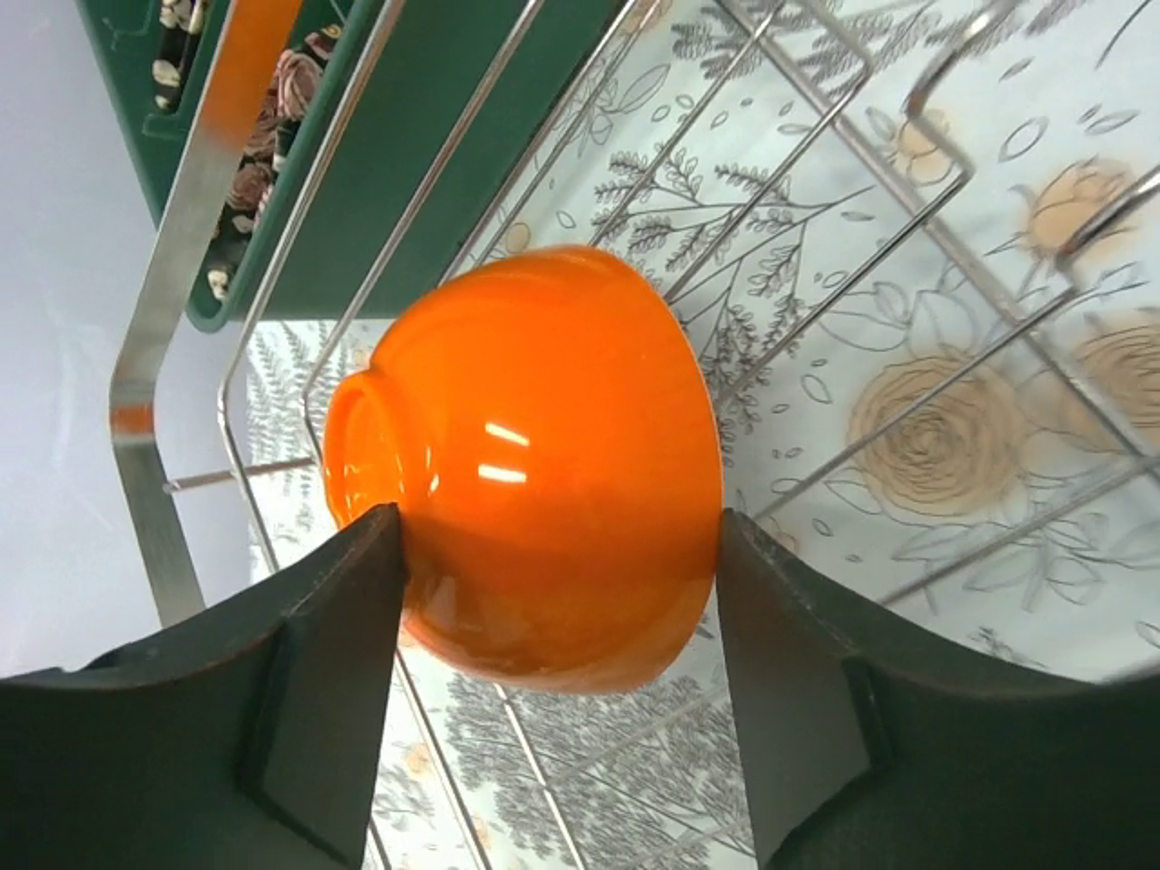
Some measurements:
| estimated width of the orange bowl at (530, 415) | 2.7 in |
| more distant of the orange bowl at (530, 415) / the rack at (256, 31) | the rack |
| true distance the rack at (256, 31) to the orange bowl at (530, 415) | 4.6 in |
